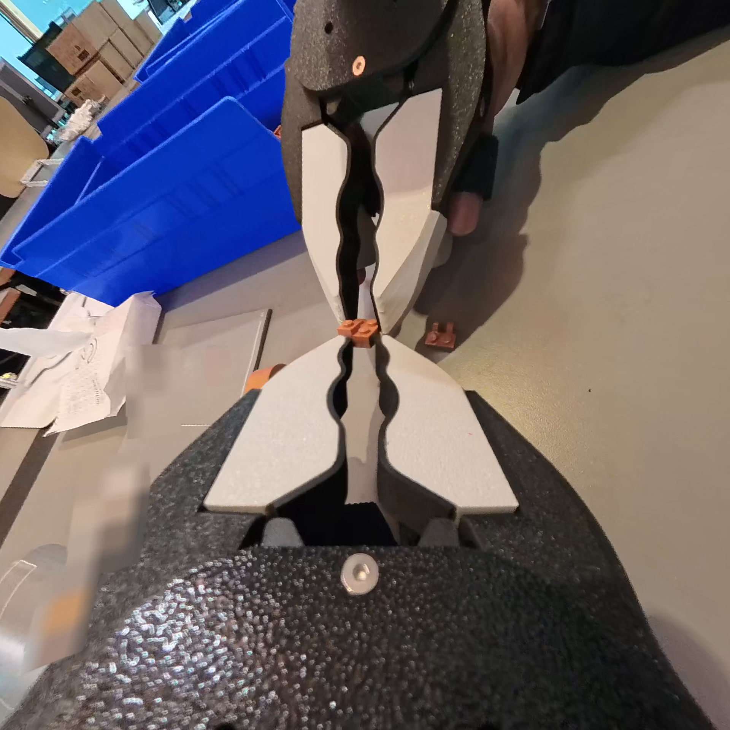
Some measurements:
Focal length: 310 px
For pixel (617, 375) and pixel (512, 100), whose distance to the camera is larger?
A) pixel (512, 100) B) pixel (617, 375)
A)
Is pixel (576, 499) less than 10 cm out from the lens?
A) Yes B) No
A)
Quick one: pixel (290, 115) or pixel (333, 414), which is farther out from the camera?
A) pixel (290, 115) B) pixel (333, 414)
A)
